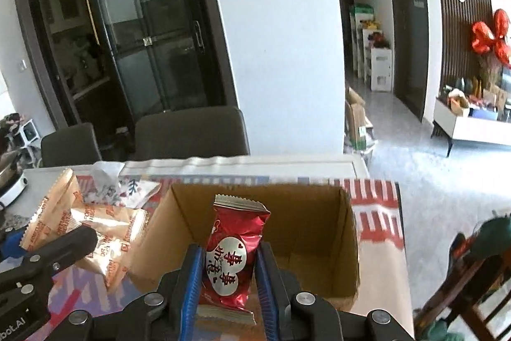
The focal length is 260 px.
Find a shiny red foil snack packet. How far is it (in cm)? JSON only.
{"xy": [231, 261], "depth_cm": 11.0}
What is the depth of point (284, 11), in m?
1.01
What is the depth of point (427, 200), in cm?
127.3
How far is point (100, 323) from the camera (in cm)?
6.6
